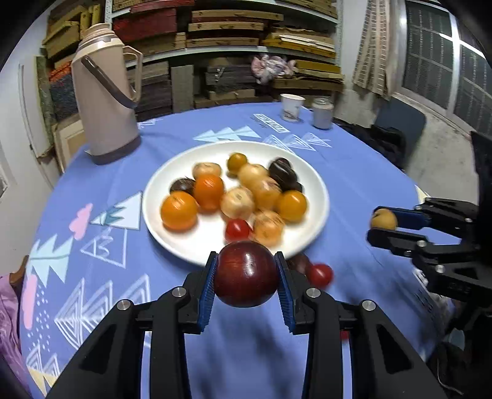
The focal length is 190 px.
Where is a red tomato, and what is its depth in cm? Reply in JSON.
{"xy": [238, 230], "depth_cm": 20.3}
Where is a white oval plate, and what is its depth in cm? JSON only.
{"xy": [193, 245], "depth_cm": 21.4}
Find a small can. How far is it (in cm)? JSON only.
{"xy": [322, 106], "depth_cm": 47.2}
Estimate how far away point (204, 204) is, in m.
0.239
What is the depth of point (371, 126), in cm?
96.6
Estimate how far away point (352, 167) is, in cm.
36.9
